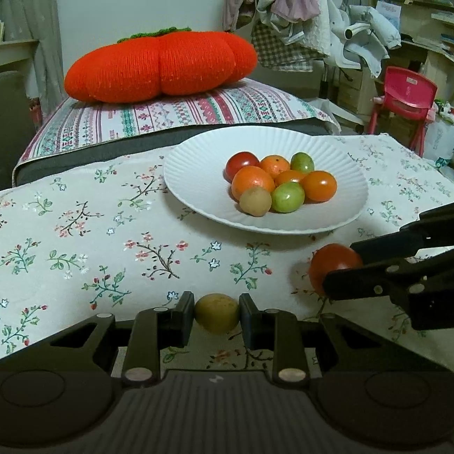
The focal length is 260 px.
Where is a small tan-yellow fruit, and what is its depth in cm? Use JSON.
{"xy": [216, 311], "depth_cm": 13.9}
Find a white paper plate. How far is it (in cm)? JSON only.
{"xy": [193, 169], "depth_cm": 27.0}
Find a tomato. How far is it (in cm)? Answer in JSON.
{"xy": [332, 257], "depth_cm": 15.5}
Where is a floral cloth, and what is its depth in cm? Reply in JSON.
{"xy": [55, 251], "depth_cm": 21.6}
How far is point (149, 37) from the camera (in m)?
0.33
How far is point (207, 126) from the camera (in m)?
0.36
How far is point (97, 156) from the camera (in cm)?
32.1
